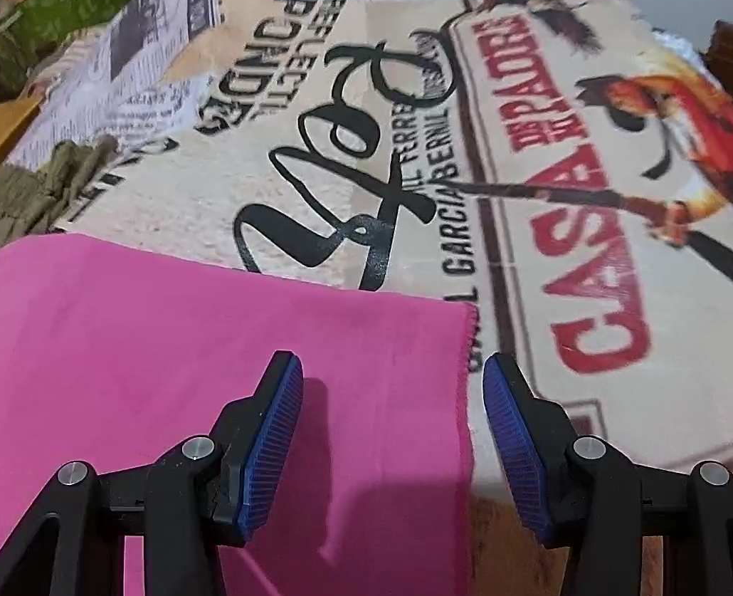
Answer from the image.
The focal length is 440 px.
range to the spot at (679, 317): 13.3 centimetres
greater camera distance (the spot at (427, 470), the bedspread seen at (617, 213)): The bedspread seen at (617, 213)
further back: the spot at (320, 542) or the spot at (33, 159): The spot at (33, 159)
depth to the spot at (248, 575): 10.1 centimetres
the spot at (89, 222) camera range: 17.8 centimetres
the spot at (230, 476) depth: 7.6 centimetres
